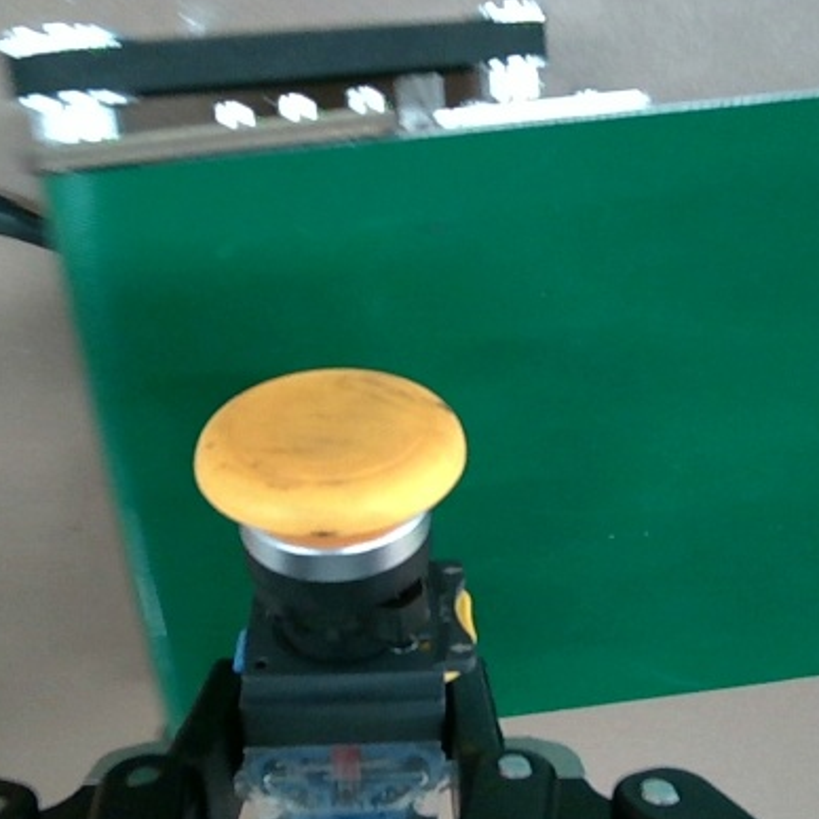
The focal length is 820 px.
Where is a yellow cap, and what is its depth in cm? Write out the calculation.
Pixel: (321, 459)
Opposite edges: (195, 459), (465, 459)
Size in the image = 465 − 195 = 270 px
True size ≈ 4.0 cm
Distance = focal length × true size ÷ size in the image = 820 × 4.0 ÷ 270 = 12.1 cm
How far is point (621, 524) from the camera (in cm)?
20.0
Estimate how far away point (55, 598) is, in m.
0.28
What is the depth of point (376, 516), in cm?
11.4
